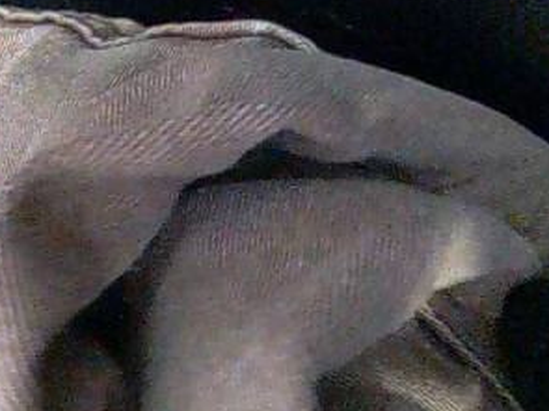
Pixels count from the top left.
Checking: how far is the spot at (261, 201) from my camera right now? 7.3 cm or so.
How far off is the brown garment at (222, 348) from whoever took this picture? 6.6 cm.
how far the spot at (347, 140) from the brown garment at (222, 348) Roughly 2.4 cm in a straight line.
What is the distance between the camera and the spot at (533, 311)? 9.3 cm, roughly.
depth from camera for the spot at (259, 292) Roughly 6.8 cm.
